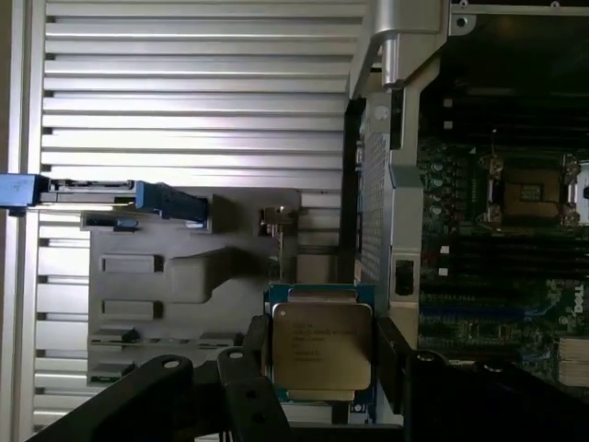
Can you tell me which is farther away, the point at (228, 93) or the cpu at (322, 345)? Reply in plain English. The point at (228, 93) is further.
